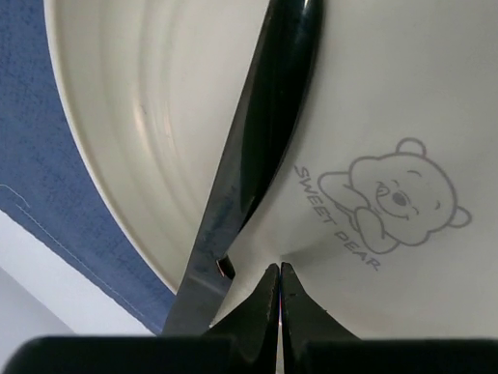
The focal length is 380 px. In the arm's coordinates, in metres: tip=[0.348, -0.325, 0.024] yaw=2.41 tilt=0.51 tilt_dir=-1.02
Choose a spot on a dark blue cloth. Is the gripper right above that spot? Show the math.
Dark blue cloth: at (23, 149)
Spot straight below the gripper: (282, 266)
Offset right in the image ≈ -0.155 m
Offset up in the image ≈ 0.013 m
Image right, in the arm's axes = (cos(yaw), sin(yaw)) = (cos(2.41), sin(2.41)) = (-0.744, 0.668)
Image up, in the arm's axes = (-sin(yaw), cos(yaw)) = (-0.668, -0.744)
Move = offset right × image right + offset up × image up = -0.155 × (-0.744, 0.668) + 0.013 × (-0.668, -0.744) = (0.107, -0.113) m
Goal = tip + move = (0.348, -0.325) + (0.107, -0.113) = (0.455, -0.438) m
Distance to move = √(0.107² + (-0.113)²) = 0.156 m
Lined up (within 0.02 m)? 0.156 ≥ 0.02, so no
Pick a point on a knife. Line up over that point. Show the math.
Knife: at (278, 76)
Spot straight below the gripper: (282, 266)
Offset right in the image ≈ 0.004 m
Offset up in the image ≈ 0.078 m
Image right, in the arm's axes = (cos(yaw), sin(yaw)) = (cos(2.41), sin(2.41)) = (-0.744, 0.668)
Image up, in the arm's axes = (-sin(yaw), cos(yaw)) = (-0.668, -0.744)
Move = offset right × image right + offset up × image up = 0.004 × (-0.744, 0.668) + 0.078 × (-0.668, -0.744) = (-0.055, -0.055) m
Goal = tip + move = (0.348, -0.325) + (-0.055, -0.055) = (0.293, -0.380) m
Distance to move = √((-0.055)² + (-0.055)²) = 0.078 m
Lined up already (within 0.02 m)? 0.078 ≥ 0.02, so no
